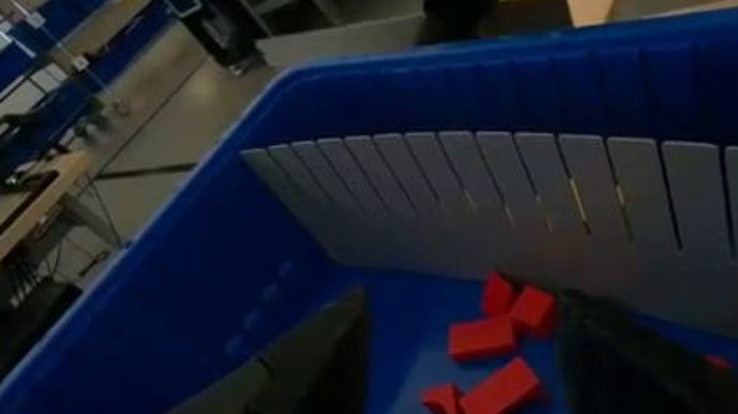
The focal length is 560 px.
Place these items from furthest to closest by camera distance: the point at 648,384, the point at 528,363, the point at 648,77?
the point at 528,363
the point at 648,77
the point at 648,384

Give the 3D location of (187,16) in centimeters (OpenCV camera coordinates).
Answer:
(-117.1, -124.3, 373.6)

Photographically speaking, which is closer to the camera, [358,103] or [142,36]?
[358,103]

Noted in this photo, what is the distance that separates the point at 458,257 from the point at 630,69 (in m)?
0.23

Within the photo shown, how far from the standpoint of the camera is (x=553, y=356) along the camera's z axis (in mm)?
436

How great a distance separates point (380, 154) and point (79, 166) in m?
1.83

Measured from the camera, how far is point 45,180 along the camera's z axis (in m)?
2.01

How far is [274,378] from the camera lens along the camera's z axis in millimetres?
69

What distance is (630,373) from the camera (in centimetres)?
7.4

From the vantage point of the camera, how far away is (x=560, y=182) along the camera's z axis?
1.184 feet

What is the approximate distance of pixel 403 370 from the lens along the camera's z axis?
0.51m

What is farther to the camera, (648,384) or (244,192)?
(244,192)

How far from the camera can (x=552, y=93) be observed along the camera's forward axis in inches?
16.00

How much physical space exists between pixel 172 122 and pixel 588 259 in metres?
4.03

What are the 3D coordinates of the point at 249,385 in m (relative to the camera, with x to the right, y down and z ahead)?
(-0.014, 0.021, 0.067)

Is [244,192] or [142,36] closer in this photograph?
[244,192]

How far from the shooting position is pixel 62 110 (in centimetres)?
481.8

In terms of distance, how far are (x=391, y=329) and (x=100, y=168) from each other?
4.20 metres

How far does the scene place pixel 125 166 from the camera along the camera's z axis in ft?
12.99

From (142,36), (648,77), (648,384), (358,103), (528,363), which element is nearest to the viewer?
(648,384)

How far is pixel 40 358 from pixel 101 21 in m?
5.26

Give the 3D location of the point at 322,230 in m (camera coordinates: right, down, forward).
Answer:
(-0.049, 0.025, 0.608)

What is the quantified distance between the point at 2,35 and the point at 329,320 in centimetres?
547.3
